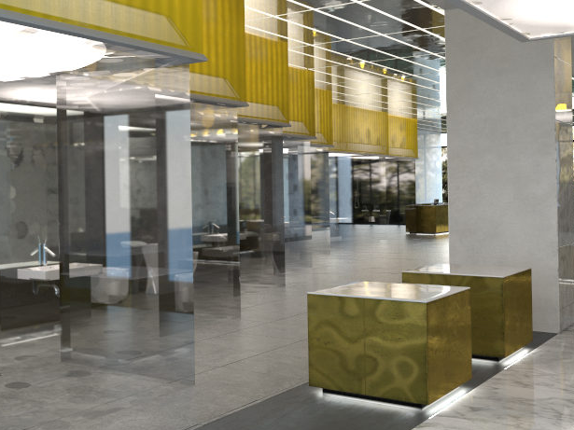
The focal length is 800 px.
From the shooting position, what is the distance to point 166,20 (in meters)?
8.87

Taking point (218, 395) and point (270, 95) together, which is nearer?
point (218, 395)

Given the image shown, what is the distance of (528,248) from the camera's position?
14404mm

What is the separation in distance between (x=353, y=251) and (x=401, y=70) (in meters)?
8.55

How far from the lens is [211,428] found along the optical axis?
25.9 ft

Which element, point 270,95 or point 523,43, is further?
point 270,95

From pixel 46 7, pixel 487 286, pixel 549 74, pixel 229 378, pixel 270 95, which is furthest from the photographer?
pixel 270 95

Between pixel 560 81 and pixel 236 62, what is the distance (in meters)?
5.16

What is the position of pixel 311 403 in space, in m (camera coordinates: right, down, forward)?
(0.21, 2.03, 9.06)

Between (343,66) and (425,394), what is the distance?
16.6 metres

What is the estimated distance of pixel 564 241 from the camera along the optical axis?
576 inches

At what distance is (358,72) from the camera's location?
2566cm

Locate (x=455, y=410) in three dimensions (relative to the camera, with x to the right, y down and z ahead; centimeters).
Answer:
(163, 201, 908)

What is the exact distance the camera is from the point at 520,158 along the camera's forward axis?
14.4m

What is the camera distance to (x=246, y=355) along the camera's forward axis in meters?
11.5

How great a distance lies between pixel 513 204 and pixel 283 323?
4.18 metres

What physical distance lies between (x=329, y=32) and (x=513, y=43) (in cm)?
542

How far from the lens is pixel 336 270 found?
24.1 m

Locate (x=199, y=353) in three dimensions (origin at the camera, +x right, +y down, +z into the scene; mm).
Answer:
(-1249, 1973, 11524)

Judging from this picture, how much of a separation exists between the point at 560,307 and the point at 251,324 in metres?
4.79

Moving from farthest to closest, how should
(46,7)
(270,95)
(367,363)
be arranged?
(270,95) > (367,363) > (46,7)

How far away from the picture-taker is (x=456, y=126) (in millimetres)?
14811

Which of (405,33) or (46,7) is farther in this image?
(405,33)
